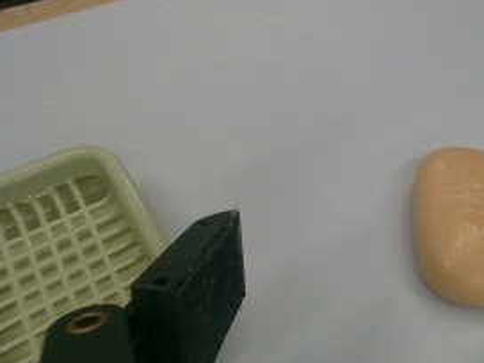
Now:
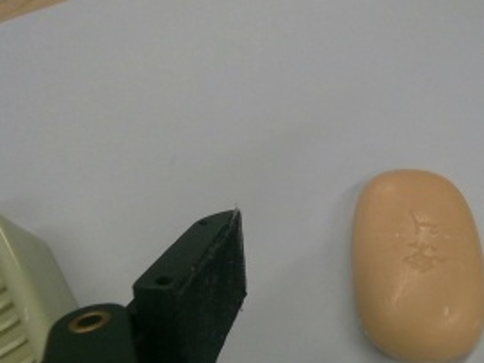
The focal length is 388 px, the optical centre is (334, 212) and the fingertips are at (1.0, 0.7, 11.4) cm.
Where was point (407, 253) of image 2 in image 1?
[465, 212]
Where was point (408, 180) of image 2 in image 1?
[462, 155]
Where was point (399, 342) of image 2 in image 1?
[455, 287]
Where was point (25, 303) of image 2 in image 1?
[146, 224]
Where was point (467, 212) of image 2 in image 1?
out of view
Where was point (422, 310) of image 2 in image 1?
[480, 258]
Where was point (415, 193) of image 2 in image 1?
[469, 164]
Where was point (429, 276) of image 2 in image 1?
out of view
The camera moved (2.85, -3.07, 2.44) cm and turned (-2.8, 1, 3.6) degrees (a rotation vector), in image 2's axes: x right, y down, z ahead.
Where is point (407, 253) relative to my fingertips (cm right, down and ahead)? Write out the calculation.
Match in image 1: (465, 212)
Lens distortion: small
Without the rotation = (465, 212) rotated by (2.8, -1, -3.6) degrees = (457, 185)
Parallax in y = 185 − 253 = -68 px
Pixels from centre = 185 − 212 = -27 px
Depth = (focal length × move down − pixels from centre × move ahead) / parallax = (388 × (-3.07) − (-27) × 2.44) / (-68) = (-1191.16 − (-65.88)) / (-68) = -1125.28 / (-68) = 16.5 cm
Right of the camera = (x − centre x) × depth / focal length = (407 − 334) × 16.5 / 388 = 3.1 cm
Down from the camera = (y − centre y) × depth / focal length = (253 − 212) × 16.5 / 388 = 1.7 cm
Offset = (right, down, depth) − fingertips = (3.1, 1.7, 16.5) − (1.0, 0.7, 11.4) = (2.1, 1.0, 5.1) cm
Between the fingers? no
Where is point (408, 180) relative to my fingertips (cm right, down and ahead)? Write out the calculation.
Match in image 1: (462, 155)
Lens distortion: small
Without the rotation = (462, 155) rotated by (2.8, -1, -3.6) degrees = (451, 128)
Parallax in y = 128 − 180 = -52 px
Pixels from centre = 128 − 212 = -84 px
Depth = (focal length × move down − pixels from centre × move ahead) / parallax = (388 × (-3.07) − (-84) × 2.44) / (-52) = (-1191.16 − (-204.96)) / (-52) = -986.2 / (-52) = 19.0 cm
Right of the camera = (x − centre x) × depth / focal length = (408 − 334) × 19.0 / 388 = 3.6 cm
Down from the camera = (y − centre y) × depth / focal length = (180 − 212) × 19.0 / 388 = -1.6 cm
Offset = (right, down, depth) − fingertips = (3.6, -1.6, 19.0) − (1.0, 0.7, 11.4) = (2.6, -2.3, 7.6) cm
Between the fingers? no
